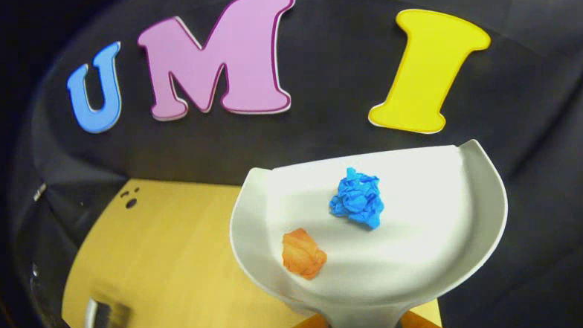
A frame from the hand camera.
Tell me the distance from the camera to the dustpan at [407, 231]. (in millimeters) -> Around 146 millimeters
Work out how far the spot at pixel [254, 181] is from the dustpan at [407, 231]. (in millimeters) -> Around 138 millimeters
I'd like the distance from the camera to the spot at pixel [390, 66]. (in millimeters) -> Around 344 millimeters
From where this photo was taken, how far away is the spot at pixel [254, 181] (millimeters)? -> Around 215 millimeters
Checking: how far is the spot at pixel [529, 120] from my camera right now (millimeters)? -> Around 296 millimeters
Checking: how far is the spot at pixel [303, 211] from the spot at pixel [529, 120] (millimeters)? -> Around 494 millimeters
The spot at pixel [469, 223] is how far from the camera (millimeters)? -> Around 122 millimeters
distance from the spot at pixel [390, 66] to the spot at pixel [469, 223] (millimeters)? -> Around 323 millimeters
